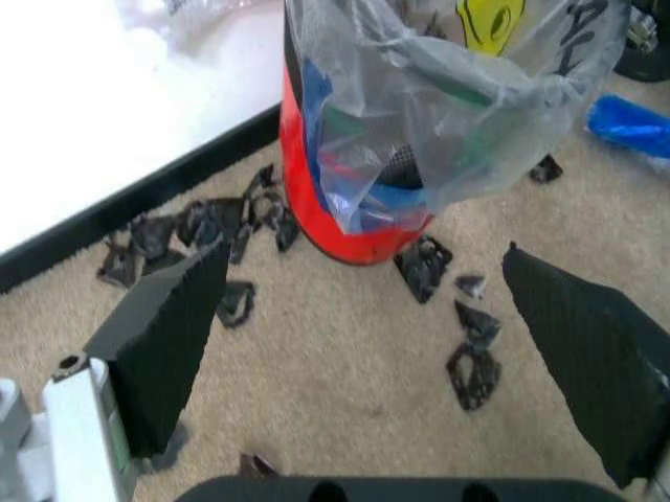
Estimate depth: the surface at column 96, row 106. 16.8 inches
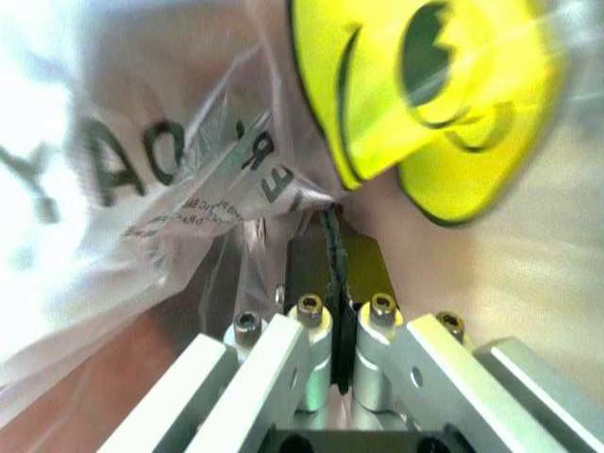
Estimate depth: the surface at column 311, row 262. 4.5 inches
